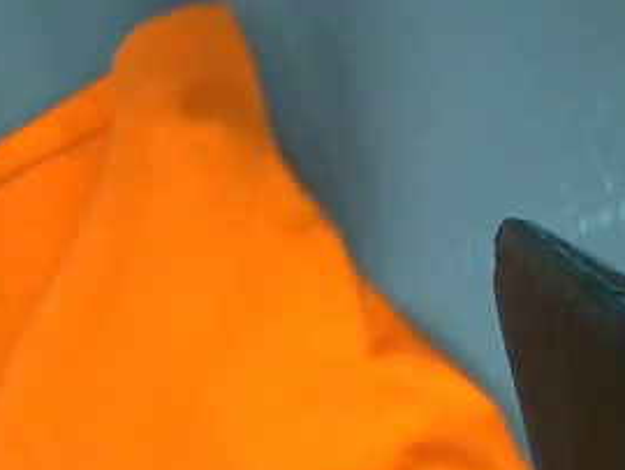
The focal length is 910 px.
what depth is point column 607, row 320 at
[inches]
4.3 in
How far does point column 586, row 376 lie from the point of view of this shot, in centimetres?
11.7 cm
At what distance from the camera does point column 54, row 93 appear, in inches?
8.8 in
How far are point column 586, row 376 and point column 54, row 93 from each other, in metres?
0.155 m
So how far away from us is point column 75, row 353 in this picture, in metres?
0.236 m
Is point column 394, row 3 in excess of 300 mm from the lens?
no
